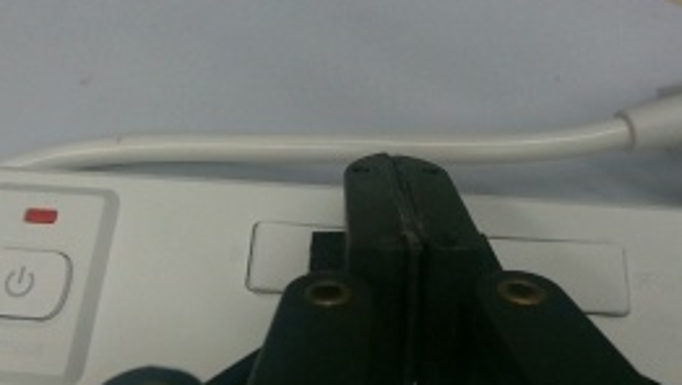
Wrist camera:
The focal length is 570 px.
Prompt: Depth order question: does the surface at (136, 84) come after the surface at (22, 308) going away from the camera? Answer yes or no.
Response: Yes

Prompt: Depth order question: does the surface at (58, 74) come after the power button at (19, 284) going away from the camera? Answer yes or no.
Response: Yes

Prompt: Depth order question: does the power strip at (180, 300) come after the surface at (415, 245) going away from the camera? Answer yes or no.
Response: Yes

Prompt: Depth order question: does the surface at (144, 266) come after the surface at (209, 97) going away from the camera? Answer yes or no.
Response: No

Prompt: How far back from the lens is the surface at (628, 157)? Answer in a sentence.
Response: Seen from the camera, the surface at (628, 157) lies at a depth of 14.7 cm.

Prompt: What's the 3D distance the power strip at (180, 300) to the surface at (209, 97)? Answer in a sentence.
Response: As the crow flies, the power strip at (180, 300) to the surface at (209, 97) is 6.5 cm.

